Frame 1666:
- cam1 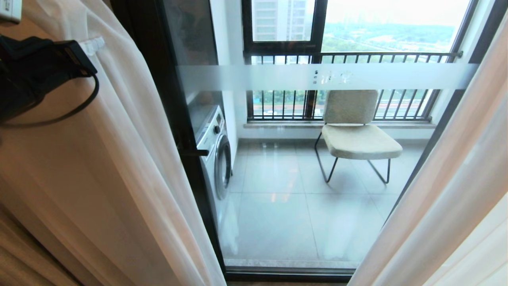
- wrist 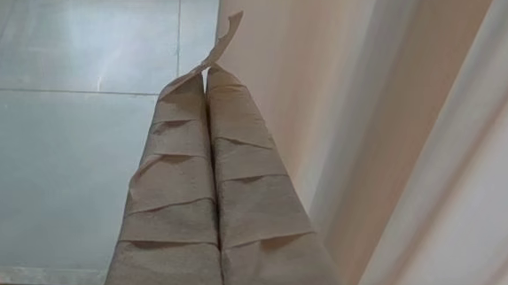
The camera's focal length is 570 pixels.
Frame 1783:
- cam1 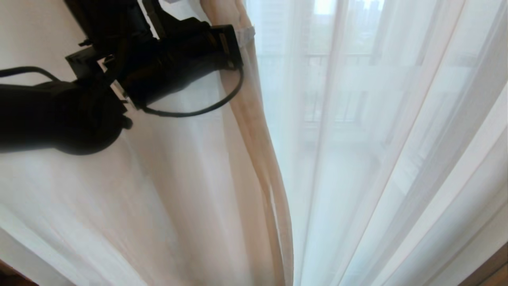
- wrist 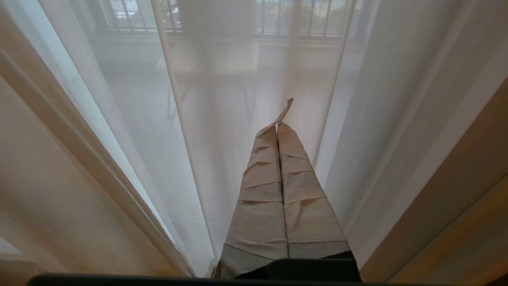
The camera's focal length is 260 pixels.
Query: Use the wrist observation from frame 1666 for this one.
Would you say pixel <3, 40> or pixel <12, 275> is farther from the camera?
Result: pixel <3, 40>
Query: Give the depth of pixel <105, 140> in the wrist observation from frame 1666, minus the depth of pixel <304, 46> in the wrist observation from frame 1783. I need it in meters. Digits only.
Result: 0.91
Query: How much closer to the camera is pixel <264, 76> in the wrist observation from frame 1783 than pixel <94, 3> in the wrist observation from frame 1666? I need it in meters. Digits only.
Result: 1.15
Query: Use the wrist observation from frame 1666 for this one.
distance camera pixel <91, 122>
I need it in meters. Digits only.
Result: 1.46
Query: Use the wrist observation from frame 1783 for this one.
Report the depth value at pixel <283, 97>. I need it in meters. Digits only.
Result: 0.61
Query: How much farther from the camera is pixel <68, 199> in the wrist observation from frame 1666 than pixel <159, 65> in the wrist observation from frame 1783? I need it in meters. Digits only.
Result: 0.76
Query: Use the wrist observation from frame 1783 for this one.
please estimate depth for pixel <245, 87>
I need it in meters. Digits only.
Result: 0.60
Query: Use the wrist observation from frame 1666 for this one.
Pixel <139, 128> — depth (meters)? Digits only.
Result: 1.45
